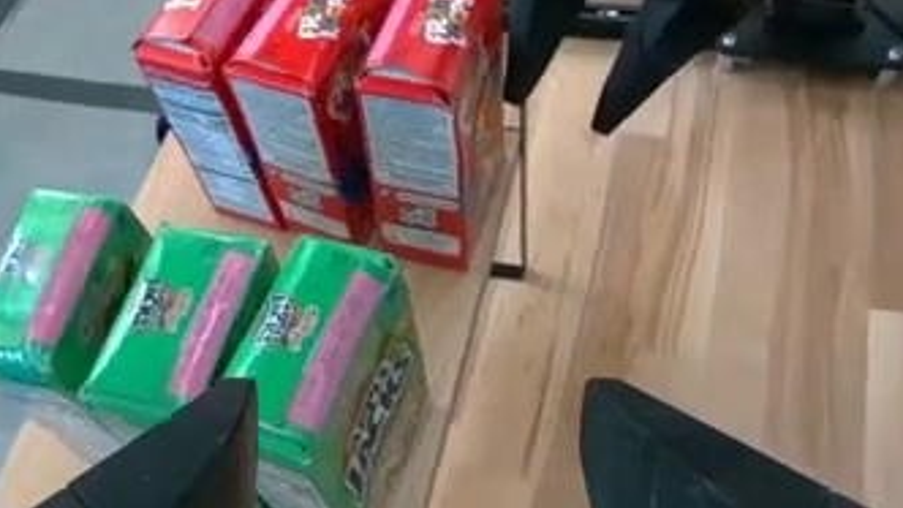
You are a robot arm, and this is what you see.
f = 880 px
Operator: So how long's the green cereal box at pixel (210,273), in meters? Use a full sentence.
Robot: Measured end to end, the green cereal box at pixel (210,273) is approximately 0.073 m.
Operator: Which is further into the scene, the red box at pixel (210,14) or the green cereal box at pixel (210,273)? Use a full sentence.
Robot: From the camera's viewpoint, the farther of the red box at pixel (210,14) and the green cereal box at pixel (210,273) is the red box.
